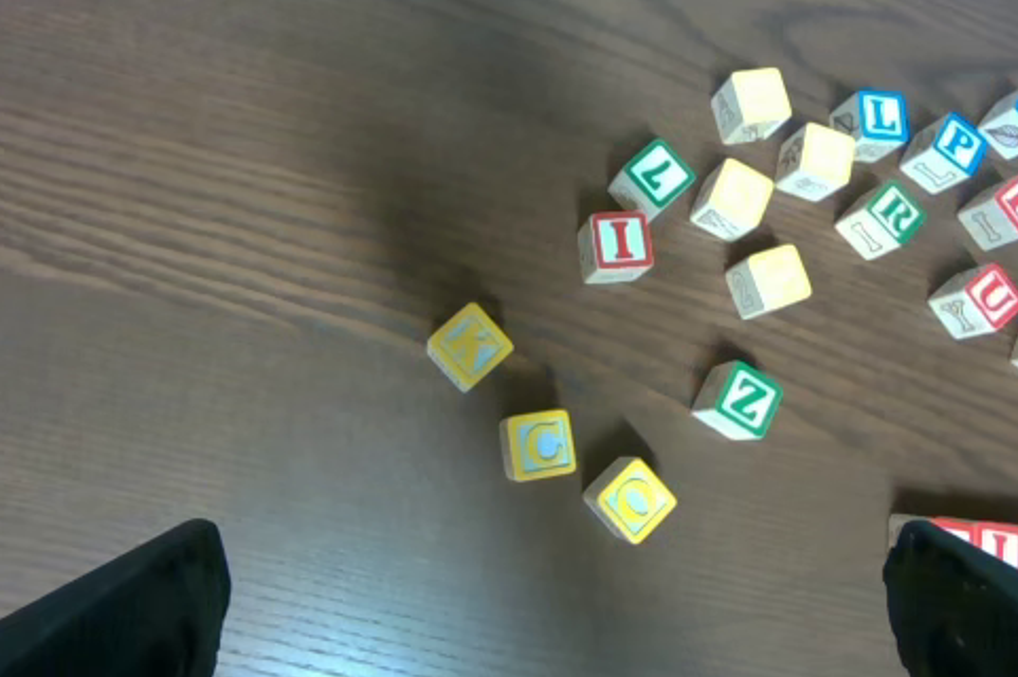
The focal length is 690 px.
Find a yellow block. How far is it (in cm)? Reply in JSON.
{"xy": [534, 434], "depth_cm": 32.3}
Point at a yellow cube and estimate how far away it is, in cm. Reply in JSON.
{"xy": [468, 343], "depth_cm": 32.5}
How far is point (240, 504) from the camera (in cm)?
32.0
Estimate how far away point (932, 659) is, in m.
0.086
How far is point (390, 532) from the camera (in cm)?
33.1
